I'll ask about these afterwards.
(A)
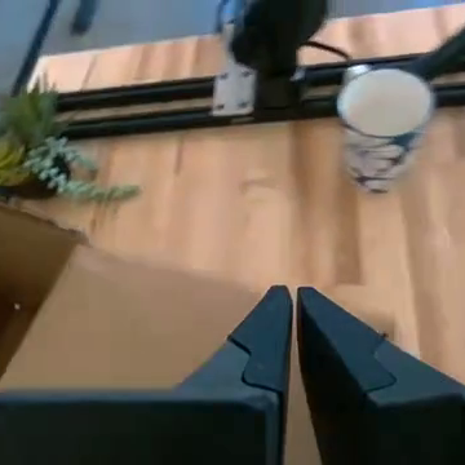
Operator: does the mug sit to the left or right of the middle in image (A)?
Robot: Right
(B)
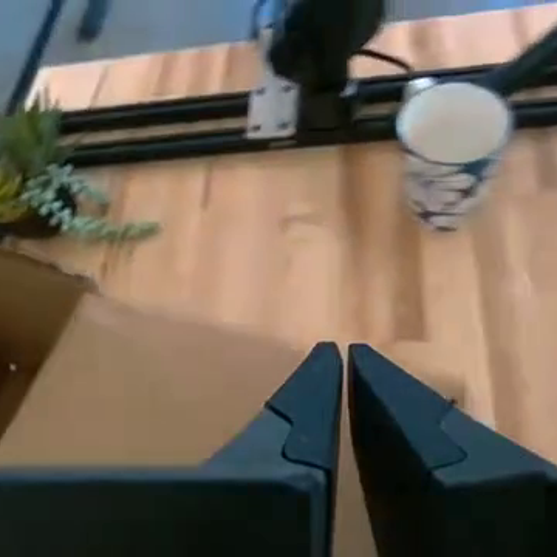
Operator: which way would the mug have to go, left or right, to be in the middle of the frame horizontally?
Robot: Left
